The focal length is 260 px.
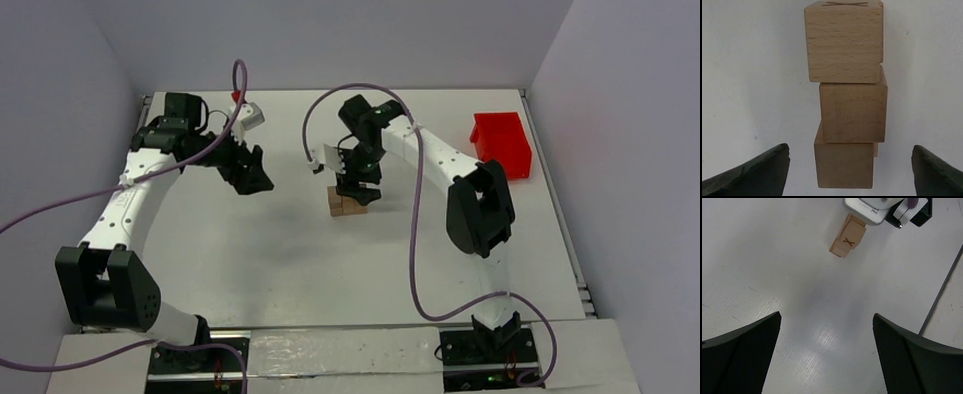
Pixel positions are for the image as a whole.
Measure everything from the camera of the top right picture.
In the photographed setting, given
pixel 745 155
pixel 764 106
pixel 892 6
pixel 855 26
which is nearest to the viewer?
pixel 855 26

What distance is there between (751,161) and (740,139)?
0.16 metres

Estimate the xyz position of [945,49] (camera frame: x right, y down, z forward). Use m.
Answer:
(0.090, -0.039, 0.201)

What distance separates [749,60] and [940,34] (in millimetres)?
155

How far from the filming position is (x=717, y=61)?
8.96 inches

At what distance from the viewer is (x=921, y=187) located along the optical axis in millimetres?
120

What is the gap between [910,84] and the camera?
216 millimetres

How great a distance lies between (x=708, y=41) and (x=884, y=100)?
169mm

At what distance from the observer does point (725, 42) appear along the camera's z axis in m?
0.22

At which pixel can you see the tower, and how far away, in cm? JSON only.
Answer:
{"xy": [846, 92], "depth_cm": 11.4}

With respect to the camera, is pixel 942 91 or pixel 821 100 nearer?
pixel 821 100

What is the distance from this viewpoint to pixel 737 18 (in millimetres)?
211

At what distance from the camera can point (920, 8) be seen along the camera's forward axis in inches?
7.53

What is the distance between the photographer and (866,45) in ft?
0.34

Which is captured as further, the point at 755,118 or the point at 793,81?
the point at 755,118

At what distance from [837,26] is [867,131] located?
0.05 m

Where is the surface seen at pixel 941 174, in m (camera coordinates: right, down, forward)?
(0.041, 0.028, 0.091)

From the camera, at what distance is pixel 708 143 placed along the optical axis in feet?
0.87
